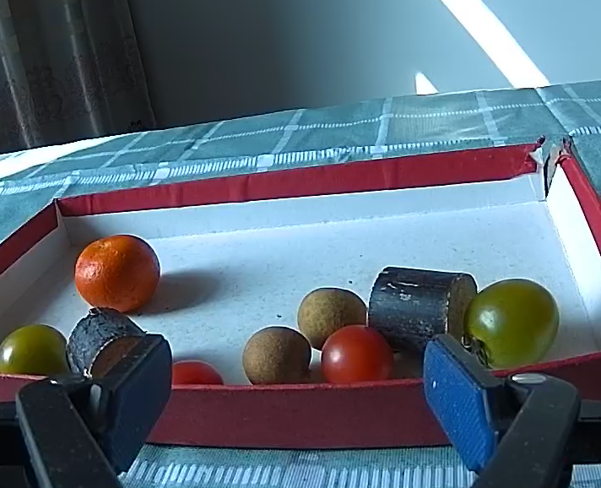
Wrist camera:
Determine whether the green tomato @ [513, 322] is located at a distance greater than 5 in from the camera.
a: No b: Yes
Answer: b
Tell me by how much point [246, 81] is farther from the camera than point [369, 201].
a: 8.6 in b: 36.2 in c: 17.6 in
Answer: b
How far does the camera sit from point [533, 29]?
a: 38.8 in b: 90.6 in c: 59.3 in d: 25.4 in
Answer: a
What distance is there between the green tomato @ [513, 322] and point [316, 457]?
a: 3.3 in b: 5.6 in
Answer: a
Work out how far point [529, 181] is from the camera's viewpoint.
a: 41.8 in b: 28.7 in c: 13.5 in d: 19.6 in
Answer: c
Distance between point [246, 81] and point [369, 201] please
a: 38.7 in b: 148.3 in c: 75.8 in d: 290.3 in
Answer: a
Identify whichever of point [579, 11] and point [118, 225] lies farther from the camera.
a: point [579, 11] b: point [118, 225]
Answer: a
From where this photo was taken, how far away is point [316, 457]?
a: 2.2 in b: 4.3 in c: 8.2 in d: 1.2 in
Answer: c
